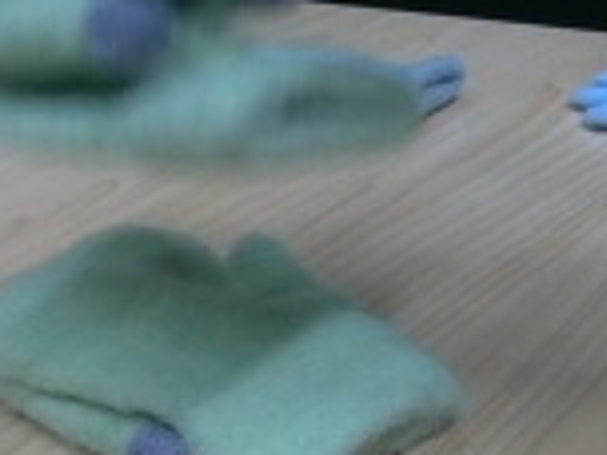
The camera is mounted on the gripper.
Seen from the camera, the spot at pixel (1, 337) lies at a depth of 21 cm.
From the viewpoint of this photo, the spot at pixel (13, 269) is 29 cm away.
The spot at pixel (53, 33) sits 16 cm from the camera.
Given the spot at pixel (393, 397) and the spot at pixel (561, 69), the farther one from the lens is the spot at pixel (561, 69).
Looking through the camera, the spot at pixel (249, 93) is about 16 cm away.
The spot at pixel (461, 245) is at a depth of 28 cm.
